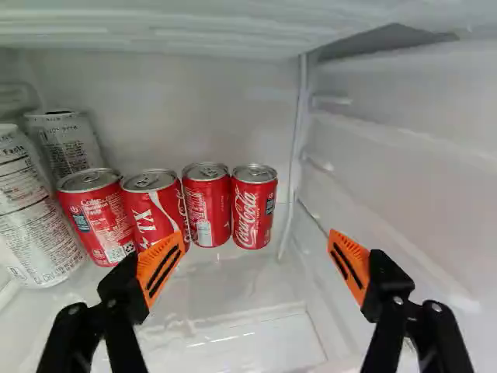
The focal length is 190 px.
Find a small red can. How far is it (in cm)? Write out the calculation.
Position in the image: (206, 179)
Opposite edges: (186, 204), (230, 204)
Apparent size = 230 − 186 = 44 px
True size ≈ 5.1 cm
Distance = focal length × true size ÷ apparent size = 190 × 5.1 ÷ 44 = 22.0 cm
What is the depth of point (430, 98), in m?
0.133
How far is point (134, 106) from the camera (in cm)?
24.8
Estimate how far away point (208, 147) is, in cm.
29.6
